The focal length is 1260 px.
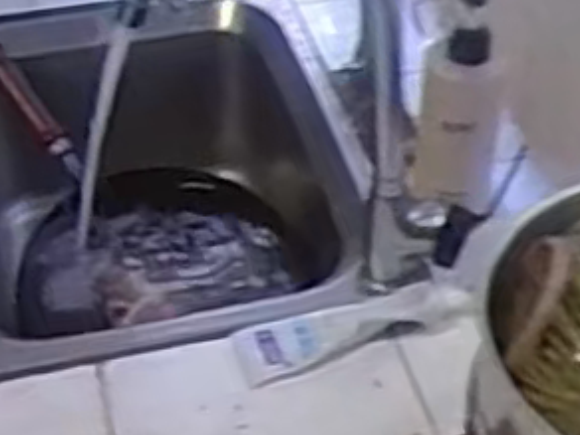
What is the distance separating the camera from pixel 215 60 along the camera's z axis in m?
1.276

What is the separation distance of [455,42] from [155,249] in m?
0.373

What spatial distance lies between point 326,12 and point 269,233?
0.923ft

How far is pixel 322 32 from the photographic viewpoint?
4.320 ft

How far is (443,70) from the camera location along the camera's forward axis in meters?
0.940

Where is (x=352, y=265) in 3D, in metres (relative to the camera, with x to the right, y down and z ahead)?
(0.049, 0.037, 0.980)

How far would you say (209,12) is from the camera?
49.71 inches

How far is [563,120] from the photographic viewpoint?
0.943 m

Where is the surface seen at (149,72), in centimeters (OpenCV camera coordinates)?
(-14.4, -14.9, 129.3)

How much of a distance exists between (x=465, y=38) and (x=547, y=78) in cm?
6.8

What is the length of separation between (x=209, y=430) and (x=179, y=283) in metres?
0.268

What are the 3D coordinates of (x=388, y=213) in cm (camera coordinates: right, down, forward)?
(7.3, -0.3, 92.5)

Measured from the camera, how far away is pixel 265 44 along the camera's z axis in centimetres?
125.5

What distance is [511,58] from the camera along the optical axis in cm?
94.6

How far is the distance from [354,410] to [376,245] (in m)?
0.130

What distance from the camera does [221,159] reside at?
130.9 centimetres

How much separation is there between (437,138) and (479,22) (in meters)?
0.100

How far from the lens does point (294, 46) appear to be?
4.104ft
